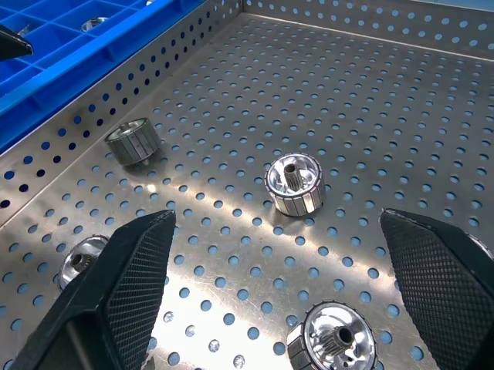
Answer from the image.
distance the small shiny ribbed metal roller seen at [134, 140] and the blue tray seen at [71, 58]
Use inches. Tell me briefly.
That's roughly 3.8 inches.
is the small shiny ribbed metal roller seen at [134, 140] thinner than 1 inch across
No.
